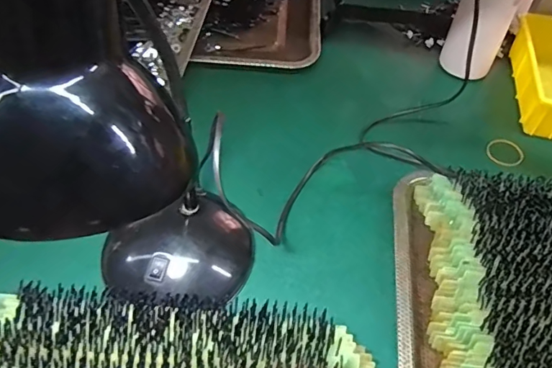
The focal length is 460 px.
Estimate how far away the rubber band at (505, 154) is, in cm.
57.1
